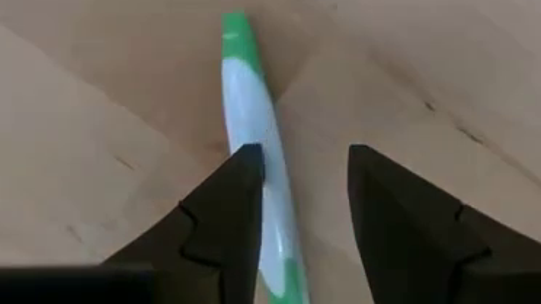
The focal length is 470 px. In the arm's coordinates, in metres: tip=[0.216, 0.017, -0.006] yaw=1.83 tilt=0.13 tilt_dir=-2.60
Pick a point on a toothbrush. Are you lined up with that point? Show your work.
Toothbrush: at (246, 104)
Spot straight below the gripper: (308, 145)
Gap right in the picture: about -0.015 m
Gap up in the picture: about 0.013 m
Picture right, in the arm's axes = (cos(yaw), sin(yaw)) = (cos(1.83), sin(1.83)) = (-0.256, 0.967)
Picture up, in the arm's axes = (-sin(yaw), cos(yaw)) = (-0.967, -0.256)
Move = gap right * picture right + gap up * picture up = -0.015 * (-0.256, 0.967) + 0.013 * (-0.967, -0.256) = (-0.009, -0.018) m
New position = tip + move = (0.216, 0.017) + (-0.009, -0.018) = (0.207, -0.001) m
Distance to move = sqrt((-0.009)^2 + (-0.018)^2) = 0.02012 m
Lined up (within 0.02 m)? 0.02012 >= 0.02, so no
